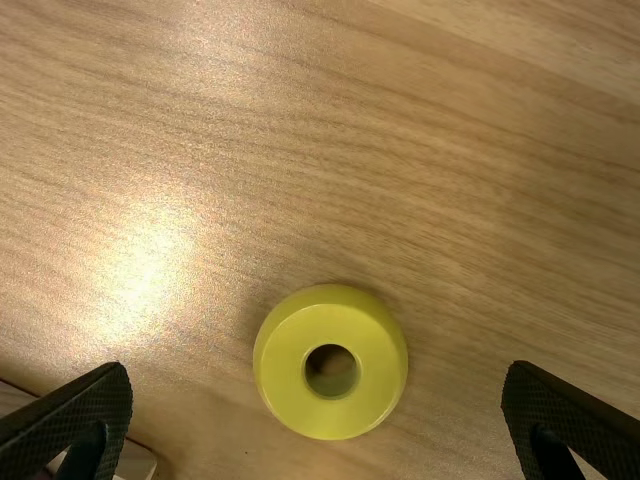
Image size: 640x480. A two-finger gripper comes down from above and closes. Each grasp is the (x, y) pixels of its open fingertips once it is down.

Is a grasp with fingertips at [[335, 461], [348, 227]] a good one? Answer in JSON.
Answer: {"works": true}

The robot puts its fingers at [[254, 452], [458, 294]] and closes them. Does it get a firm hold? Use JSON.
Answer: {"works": true}

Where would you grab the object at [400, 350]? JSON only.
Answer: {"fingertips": [[225, 343], [435, 351]]}

